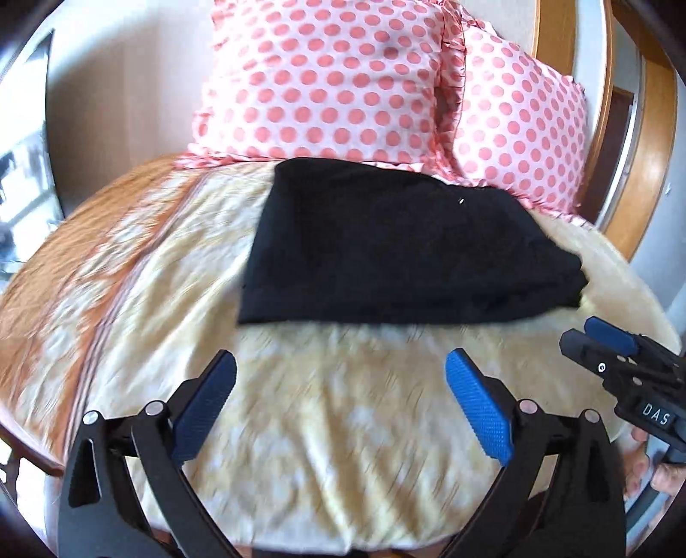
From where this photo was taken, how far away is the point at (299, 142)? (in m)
Approximately 0.409 m.
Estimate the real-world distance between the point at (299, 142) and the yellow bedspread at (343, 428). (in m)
Roughly 0.435 m.
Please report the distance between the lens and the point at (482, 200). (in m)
Somewhere near 0.301 m.
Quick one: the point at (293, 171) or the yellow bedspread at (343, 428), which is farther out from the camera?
It's the point at (293, 171).
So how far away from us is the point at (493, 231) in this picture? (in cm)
Depth: 24.4 cm.
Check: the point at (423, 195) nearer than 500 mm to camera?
yes
